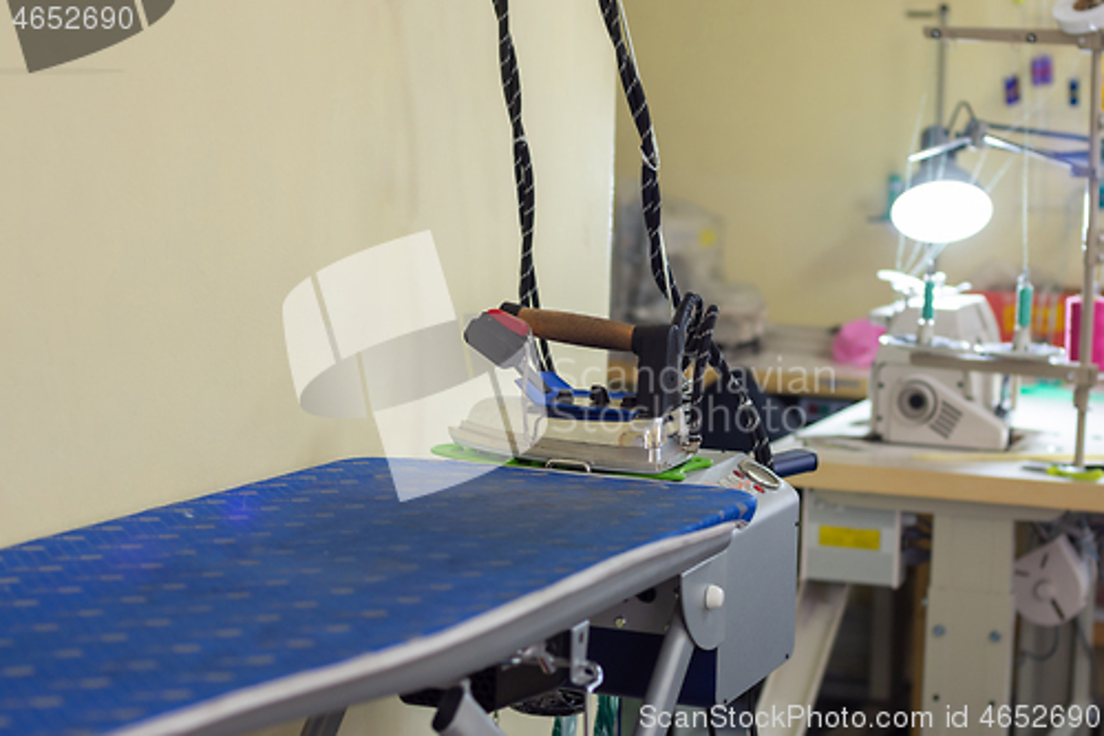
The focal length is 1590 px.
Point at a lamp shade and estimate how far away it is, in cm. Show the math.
Location: (941, 200)
Edges: (939, 242), (943, 129)
Apparent size = √((943 − 939)² + (242 − 129)²) = 113 px
Physical size ≈ 17.5 cm
Depth = focal length × physical size ÷ apparent size = 1590 × 17.5 ÷ 113 = 246.2 cm
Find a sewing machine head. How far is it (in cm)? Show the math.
Location: (935, 398)
Edges: (871, 370), (1007, 429)
Apparent size = √((1007 − 871)² + (429 − 370)²) = 148 px
Physical size ≈ 25.4 cm
Depth = focal length × physical size ÷ apparent size = 1590 × 25.4 ÷ 148 = 272.9 cm
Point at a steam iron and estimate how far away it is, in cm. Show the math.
Location: (584, 412)
Edges: (464, 339), (692, 414)
Apparent size = √((692 − 464)² + (414 − 339)²) = 240 px
Physical size ≈ 24.5 cm
Depth = focal length × physical size ÷ apparent size = 1590 × 24.5 ÷ 240 = 162.3 cm
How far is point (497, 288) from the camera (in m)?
1.98
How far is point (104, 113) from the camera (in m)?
1.42
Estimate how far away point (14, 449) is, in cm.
137.6
